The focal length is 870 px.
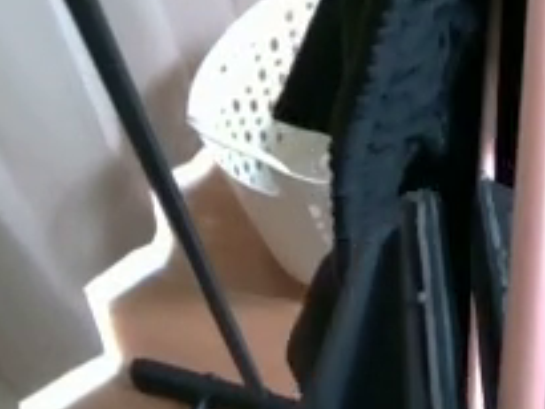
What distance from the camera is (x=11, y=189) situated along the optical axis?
1.143 metres

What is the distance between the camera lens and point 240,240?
1.395m

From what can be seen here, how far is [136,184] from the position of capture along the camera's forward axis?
51.33 inches

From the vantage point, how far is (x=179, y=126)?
4.635ft

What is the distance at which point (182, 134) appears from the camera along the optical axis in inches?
56.26

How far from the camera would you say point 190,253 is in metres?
0.876

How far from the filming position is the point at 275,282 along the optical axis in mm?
1332

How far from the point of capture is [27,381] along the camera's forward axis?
1.225 meters

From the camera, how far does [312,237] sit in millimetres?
1140

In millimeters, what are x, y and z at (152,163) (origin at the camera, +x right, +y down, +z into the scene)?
(-99, -35, 771)
